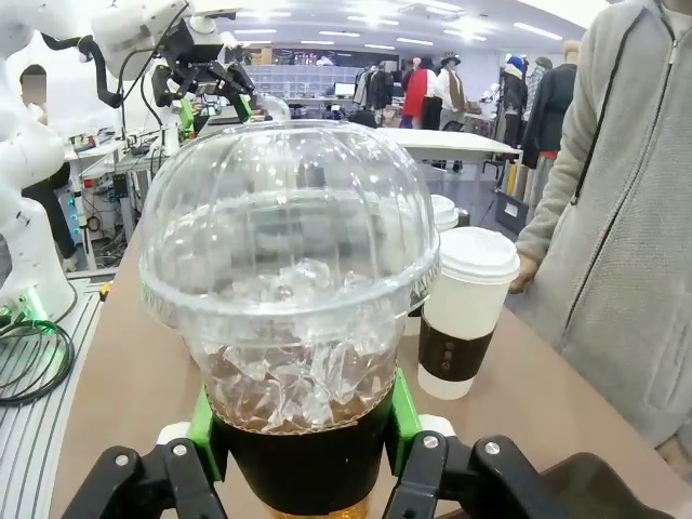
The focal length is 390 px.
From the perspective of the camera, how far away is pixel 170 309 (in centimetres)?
8.2

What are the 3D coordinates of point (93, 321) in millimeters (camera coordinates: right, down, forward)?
(-527, 109, 691)

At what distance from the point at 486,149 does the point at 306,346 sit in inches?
86.47

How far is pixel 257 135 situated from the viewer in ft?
0.28

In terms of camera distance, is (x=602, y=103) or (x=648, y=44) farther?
(x=602, y=103)

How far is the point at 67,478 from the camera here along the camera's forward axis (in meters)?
0.26

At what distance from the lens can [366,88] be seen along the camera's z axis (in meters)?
6.00

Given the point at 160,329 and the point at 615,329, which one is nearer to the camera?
the point at 615,329

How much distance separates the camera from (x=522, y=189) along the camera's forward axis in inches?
121.99

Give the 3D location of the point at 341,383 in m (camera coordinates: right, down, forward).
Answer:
(-0.001, 0.028, 0.094)

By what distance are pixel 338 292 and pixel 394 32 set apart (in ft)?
20.96

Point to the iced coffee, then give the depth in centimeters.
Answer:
[291,325], 8.0 centimeters

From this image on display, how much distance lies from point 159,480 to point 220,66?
0.55 meters

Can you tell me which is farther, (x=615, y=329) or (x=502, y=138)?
(x=502, y=138)

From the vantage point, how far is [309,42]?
16.992 feet

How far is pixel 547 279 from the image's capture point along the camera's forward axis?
0.53m

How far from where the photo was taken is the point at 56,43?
0.49 m

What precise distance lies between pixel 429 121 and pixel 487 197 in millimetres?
1756
